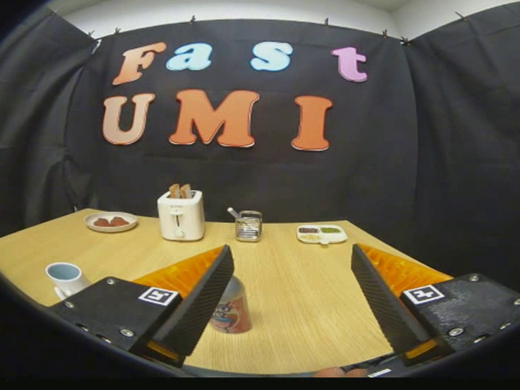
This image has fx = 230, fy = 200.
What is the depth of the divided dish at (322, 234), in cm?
78.5
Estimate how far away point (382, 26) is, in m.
1.38
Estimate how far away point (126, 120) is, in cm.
92.5
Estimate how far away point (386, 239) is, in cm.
98.7
